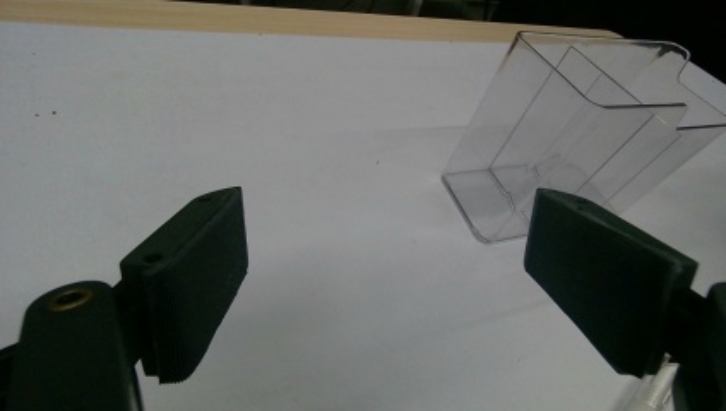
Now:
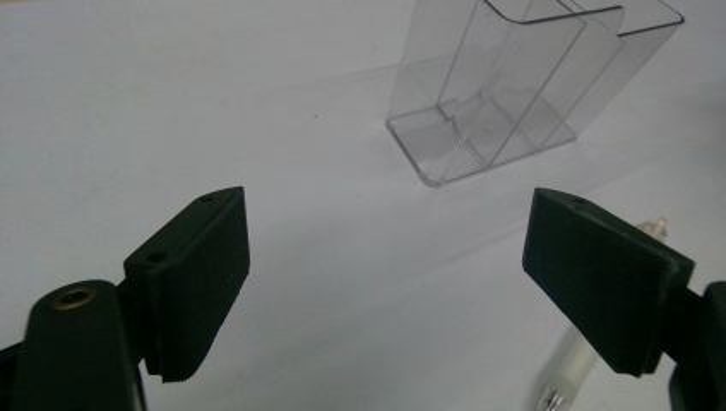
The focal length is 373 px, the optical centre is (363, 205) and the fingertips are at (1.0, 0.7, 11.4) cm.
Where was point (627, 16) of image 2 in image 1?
[687, 113]
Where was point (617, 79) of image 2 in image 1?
[664, 169]
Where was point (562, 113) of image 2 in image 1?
[607, 195]
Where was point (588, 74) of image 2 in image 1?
[643, 159]
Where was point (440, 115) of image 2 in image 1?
[493, 178]
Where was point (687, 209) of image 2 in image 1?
out of view
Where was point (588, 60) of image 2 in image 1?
[647, 147]
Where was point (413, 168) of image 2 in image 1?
[466, 223]
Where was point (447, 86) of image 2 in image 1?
[502, 152]
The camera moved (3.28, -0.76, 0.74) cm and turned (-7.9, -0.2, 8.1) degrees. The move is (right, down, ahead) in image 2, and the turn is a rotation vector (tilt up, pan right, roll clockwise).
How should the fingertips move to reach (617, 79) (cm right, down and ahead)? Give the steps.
Same point in image 1: (664, 169)
Lens distortion: small
Without the rotation = (664, 169) rotated by (7.9, 0.2, -8.1) degrees = (664, 72)
Disparity in x = 664 - 617 = 47 px
Pixels from centre = 664 - 363 = 301 px
Depth = (focal length * move right - pixels from centre * move ahead) / disparity = (373 * 3.28 - 301 * 0.74) / 47 = (1223.44 - 222.74) / 47 = 1000.7 / 47 = 21.3 cm
Right of the camera ~ 14.7 cm
Down from the camera ~ -7.3 cm
Offset = (right, down, depth) - fingertips = (14.7, -7.3, 21.3) - (1.0, 0.7, 11.4) = (13.7, -8.0, 9.9) cm
Between the fingers? no
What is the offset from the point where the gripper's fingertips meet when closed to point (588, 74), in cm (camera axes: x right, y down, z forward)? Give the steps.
Same point in image 1: (643, 159)
Lens distortion: small
Without the rotation = (643, 159) rotated by (7.9, 0.2, -8.1) degrees = (642, 64)
Disparity in x = 642 - 588 = 54 px
Pixels from centre = 642 - 363 = 279 px
Depth = (focal length * move right - pixels from centre * move ahead) / disparity = (373 * 3.28 - 279 * 0.74) / 54 = (1223.44 - 206.46) / 54 = 1016.98 / 54 = 18.8 cm
Right of the camera ~ 11.5 cm
Down from the camera ~ -6.7 cm
Offset = (right, down, depth) - fingertips = (11.5, -6.7, 18.8) - (1.0, 0.7, 11.4) = (10.5, -7.4, 7.4) cm
Between the fingers? no
